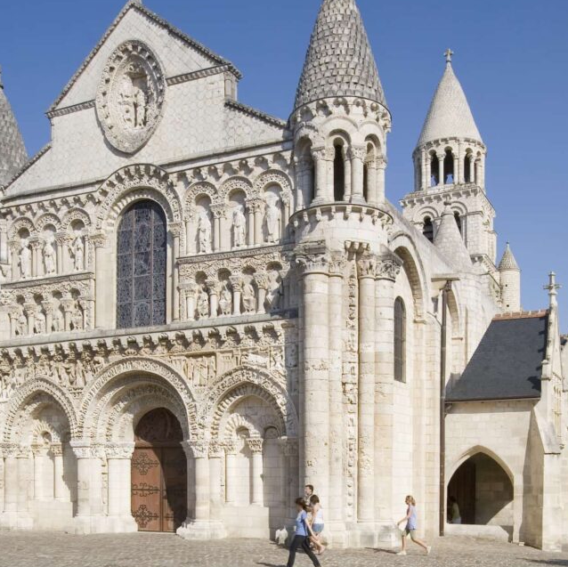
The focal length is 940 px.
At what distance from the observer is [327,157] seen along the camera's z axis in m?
23.7

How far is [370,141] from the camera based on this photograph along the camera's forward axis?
24035 mm

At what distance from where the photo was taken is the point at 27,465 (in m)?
28.3

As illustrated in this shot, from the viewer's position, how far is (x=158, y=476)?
26.7 metres

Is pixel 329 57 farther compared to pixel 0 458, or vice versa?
pixel 0 458

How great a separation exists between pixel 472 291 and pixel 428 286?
18.8 feet

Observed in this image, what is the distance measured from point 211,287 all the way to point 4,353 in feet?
24.4

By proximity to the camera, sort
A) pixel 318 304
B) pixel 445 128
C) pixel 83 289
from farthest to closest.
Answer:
pixel 445 128 → pixel 83 289 → pixel 318 304

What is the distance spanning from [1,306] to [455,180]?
27756mm

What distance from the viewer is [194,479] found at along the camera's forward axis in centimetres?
2480

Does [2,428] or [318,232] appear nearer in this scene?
[318,232]

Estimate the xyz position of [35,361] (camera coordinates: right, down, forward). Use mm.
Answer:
(-7352, 2309, 28108)

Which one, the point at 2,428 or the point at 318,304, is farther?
the point at 2,428

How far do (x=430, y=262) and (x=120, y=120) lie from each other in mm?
10542

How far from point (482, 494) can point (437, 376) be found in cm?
601

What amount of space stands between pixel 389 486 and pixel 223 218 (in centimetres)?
848

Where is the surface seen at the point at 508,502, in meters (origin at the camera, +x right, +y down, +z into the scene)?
(7.38, 7.18, 30.86)

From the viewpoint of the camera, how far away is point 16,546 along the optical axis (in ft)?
74.2

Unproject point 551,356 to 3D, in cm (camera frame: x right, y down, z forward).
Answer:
(784, 214, 2744)

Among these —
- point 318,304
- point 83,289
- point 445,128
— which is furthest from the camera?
point 445,128

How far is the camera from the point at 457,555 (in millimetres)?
21344

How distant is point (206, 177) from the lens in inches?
1034

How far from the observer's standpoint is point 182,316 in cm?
2607
